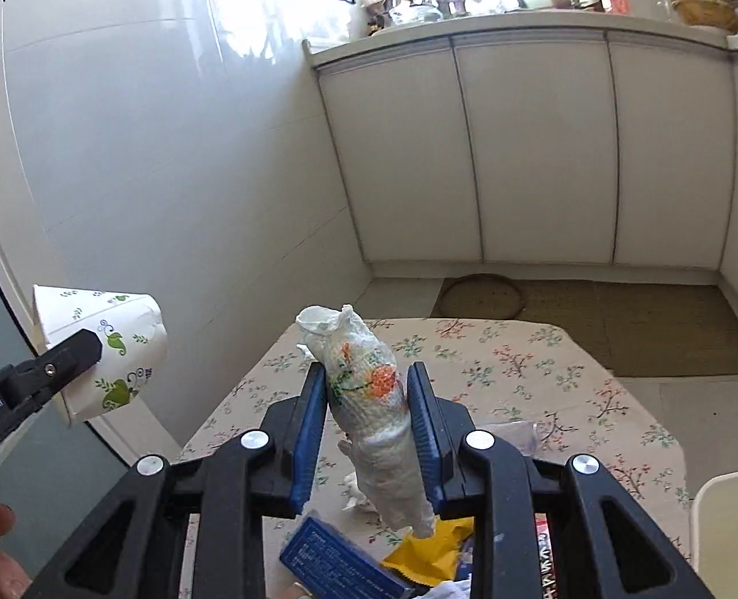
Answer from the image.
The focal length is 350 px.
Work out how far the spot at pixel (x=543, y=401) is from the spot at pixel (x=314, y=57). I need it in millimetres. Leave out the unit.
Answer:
973
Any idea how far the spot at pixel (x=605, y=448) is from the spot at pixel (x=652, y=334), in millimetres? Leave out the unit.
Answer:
614
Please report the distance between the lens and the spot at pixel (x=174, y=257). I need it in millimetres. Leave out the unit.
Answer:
543
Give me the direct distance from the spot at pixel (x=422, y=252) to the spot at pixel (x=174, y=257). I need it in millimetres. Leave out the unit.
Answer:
730
